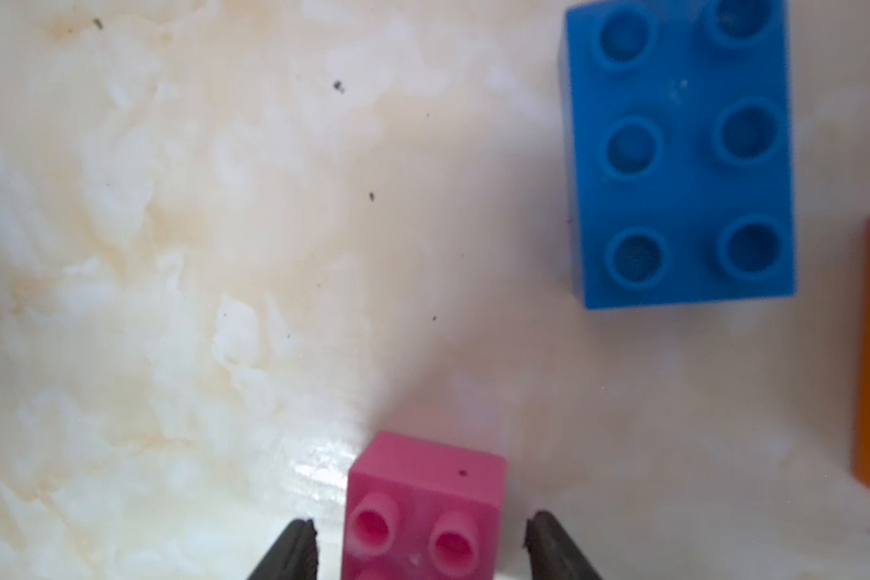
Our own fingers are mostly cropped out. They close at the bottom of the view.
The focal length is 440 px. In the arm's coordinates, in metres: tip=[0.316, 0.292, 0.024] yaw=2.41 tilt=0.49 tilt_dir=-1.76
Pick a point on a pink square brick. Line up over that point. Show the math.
Pink square brick: at (424, 546)
Going straight down, the gripper lands at: (425, 546)
Gap right in the image ≈ 0.002 m
Gap up in the image ≈ 0.003 m
Image right, in the arm's axes = (cos(yaw), sin(yaw)) = (cos(2.41), sin(2.41)) = (-0.744, 0.668)
Image up, in the arm's axes = (-sin(yaw), cos(yaw)) = (-0.668, -0.744)
Move = gap right × image right + gap up × image up = 0.002 × (-0.744, 0.668) + 0.003 × (-0.668, -0.744) = (-0.003, -0.001) m
Target = tip + move = (0.316, 0.292) + (-0.003, -0.001) = (0.313, 0.291) m
Distance to move = √((-0.003)² + (-0.001)²) = 0.003 m
Already lined up (within 0.02 m)? 0.003 < 0.02, so yes
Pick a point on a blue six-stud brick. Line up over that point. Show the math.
Blue six-stud brick: at (680, 140)
Going straight down, the gripper lands at: (425, 546)
Gap right in the image ≈ 0.045 m
Gap up in the image ≈ 0.075 m
Image right, in the arm's axes = (cos(yaw), sin(yaw)) = (cos(2.41), sin(2.41)) = (-0.744, 0.668)
Image up, in the arm's axes = (-sin(yaw), cos(yaw)) = (-0.668, -0.744)
Move = gap right × image right + gap up × image up = 0.045 × (-0.744, 0.668) + 0.075 × (-0.668, -0.744) = (-0.084, -0.026) m
Target = tip + move = (0.316, 0.292) + (-0.084, -0.026) = (0.232, 0.266) m
Distance to move = √((-0.084)² + (-0.026)²) = 0.088 m
Already lined up (within 0.02 m)? 0.088 ≥ 0.02, so no
